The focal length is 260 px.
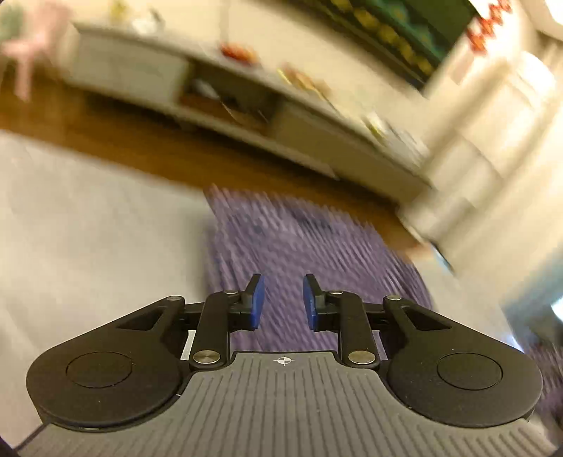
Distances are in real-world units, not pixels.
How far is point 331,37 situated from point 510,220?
1.773 m

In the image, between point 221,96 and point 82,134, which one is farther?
point 221,96

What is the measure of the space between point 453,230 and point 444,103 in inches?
40.34

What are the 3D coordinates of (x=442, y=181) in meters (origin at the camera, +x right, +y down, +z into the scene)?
(1.182, -0.328, 1.721)

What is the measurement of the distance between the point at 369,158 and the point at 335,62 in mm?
612

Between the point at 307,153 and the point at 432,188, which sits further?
the point at 432,188

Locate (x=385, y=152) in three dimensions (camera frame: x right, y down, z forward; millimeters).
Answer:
(557, -410, 1373)

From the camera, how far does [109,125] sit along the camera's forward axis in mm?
1035

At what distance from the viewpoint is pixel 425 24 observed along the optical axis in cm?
104.8

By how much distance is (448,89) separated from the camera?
4.852 ft

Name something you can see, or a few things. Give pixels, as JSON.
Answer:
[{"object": "grey mat", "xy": [88, 229]}, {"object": "checked shirt", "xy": [299, 239]}]

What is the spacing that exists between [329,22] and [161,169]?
3.819 feet

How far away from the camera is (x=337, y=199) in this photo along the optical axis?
1.514 meters

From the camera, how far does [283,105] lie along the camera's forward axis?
115.2cm

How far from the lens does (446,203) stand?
1716mm

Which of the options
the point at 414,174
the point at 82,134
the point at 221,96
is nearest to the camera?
the point at 82,134

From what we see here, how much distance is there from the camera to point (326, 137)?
126.4cm

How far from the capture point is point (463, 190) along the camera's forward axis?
1.614 metres
